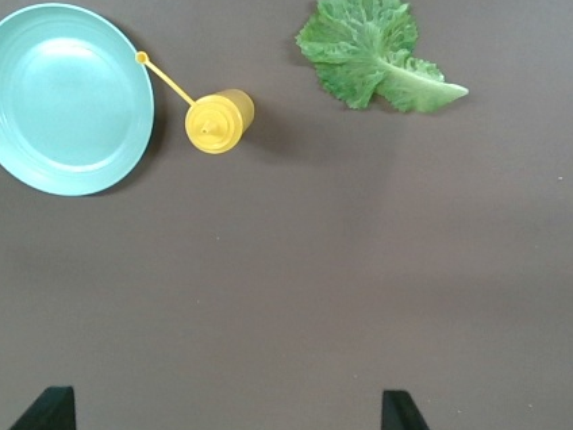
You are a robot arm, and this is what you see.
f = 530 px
The lettuce leaf at column 360, row 37 — how far ahead of the fingertips along the approach axis? Use a full sentence.
=> Projected onto the approach axis, the distance from the fingertips to the lettuce leaf at column 360, row 37 comes to 380 mm.
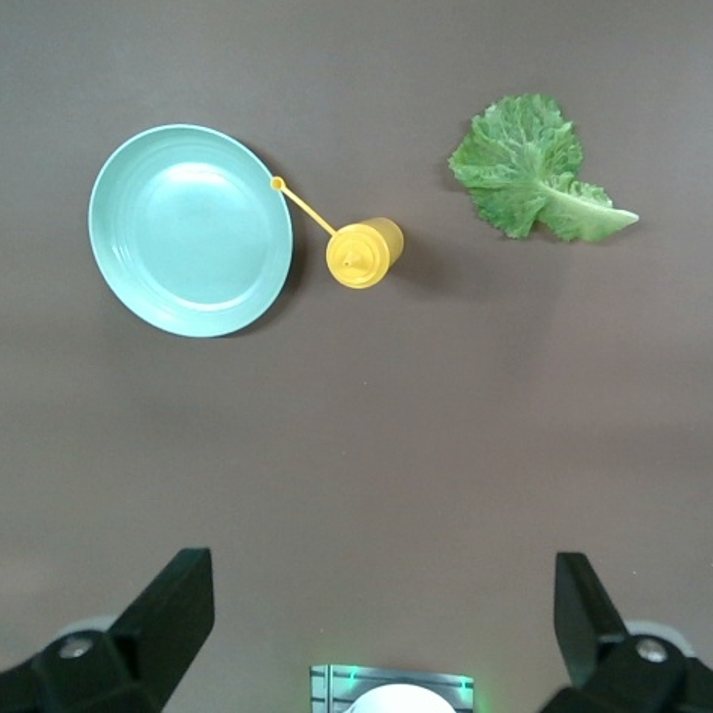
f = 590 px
The lettuce leaf at column 517, row 160 — how far ahead of the fingertips along the approach axis? Use a full sentence.
=> Projected onto the approach axis, the distance from the fingertips to the lettuce leaf at column 517, row 160 comes to 388 mm.
